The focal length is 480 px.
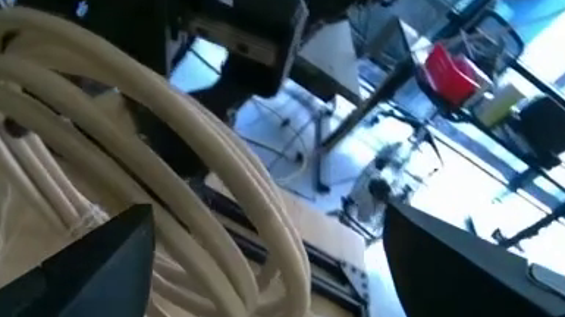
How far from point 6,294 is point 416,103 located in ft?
12.40

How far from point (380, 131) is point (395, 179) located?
4.155ft

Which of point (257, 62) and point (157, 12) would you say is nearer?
point (157, 12)

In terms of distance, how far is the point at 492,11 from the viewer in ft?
11.07

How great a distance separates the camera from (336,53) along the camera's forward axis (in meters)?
1.11

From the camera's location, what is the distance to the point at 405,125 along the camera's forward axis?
12.445 feet

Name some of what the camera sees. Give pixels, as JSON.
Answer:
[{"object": "coil", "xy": [151, 154]}]

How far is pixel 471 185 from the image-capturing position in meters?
4.20

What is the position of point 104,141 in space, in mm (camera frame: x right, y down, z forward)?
(-44, -4, 114)

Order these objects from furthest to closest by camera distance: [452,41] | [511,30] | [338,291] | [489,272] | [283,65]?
[511,30]
[452,41]
[338,291]
[283,65]
[489,272]

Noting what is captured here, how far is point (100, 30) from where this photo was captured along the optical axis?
197mm

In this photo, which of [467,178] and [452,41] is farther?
[467,178]

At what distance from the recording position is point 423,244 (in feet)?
0.30

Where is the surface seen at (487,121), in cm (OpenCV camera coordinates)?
(101.1, -18.9, 246.9)

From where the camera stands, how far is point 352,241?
894mm

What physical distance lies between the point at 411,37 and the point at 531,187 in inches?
83.60

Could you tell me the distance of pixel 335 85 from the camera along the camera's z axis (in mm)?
988

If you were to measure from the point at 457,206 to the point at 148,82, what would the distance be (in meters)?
3.91
